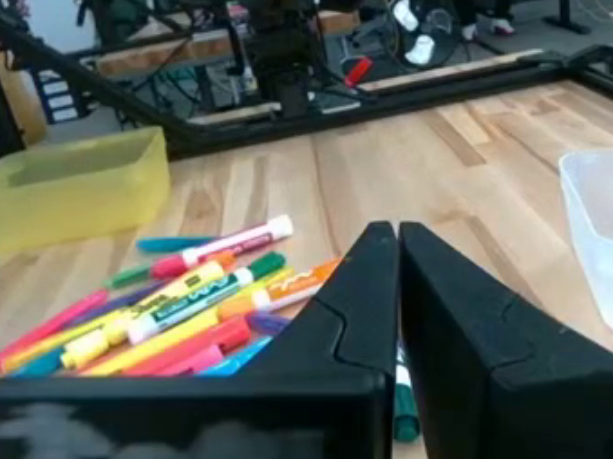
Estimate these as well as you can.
Horizontal side of the orange marker @ column 250, row 302 where the fingertips appear: right
The gripper backs away from the yellow marker @ column 93, row 344 by moving to the right.
Which way the yellow marker @ column 93, row 344 moves to reach the white cap @ column 282, row 223, left or right in the image: right.
